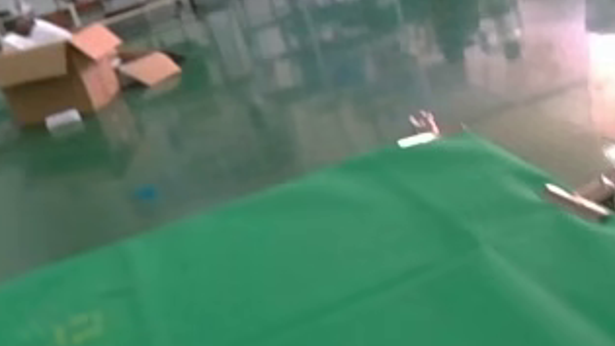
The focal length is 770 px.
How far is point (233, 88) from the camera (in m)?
4.253
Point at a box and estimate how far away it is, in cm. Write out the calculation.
Position in the image: (49, 81)
Endpoints: (5, 95), (115, 61)
Apparent size = sqrt((115 - 5)**2 + (95 - 61)**2) = 115 px
Real size ~ 62.9 cm
Distance from the camera = focal length * real size / apparent size = 770 * 62.9 / 115 = 421.2 cm
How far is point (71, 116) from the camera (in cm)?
421.4
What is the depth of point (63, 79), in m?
4.093
